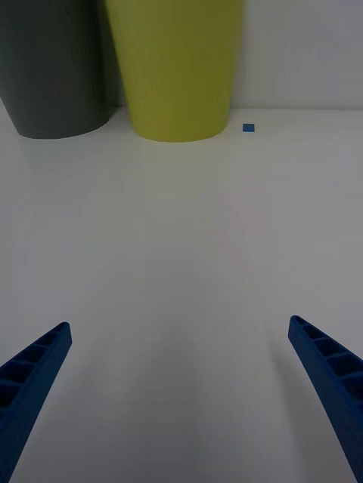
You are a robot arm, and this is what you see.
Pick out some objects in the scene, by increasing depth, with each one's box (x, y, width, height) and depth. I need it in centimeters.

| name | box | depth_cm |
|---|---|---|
| yellow-green plastic cup | [105, 0, 138, 142] | 36.4 |
| dark gray cup | [0, 0, 108, 138] | 41.5 |

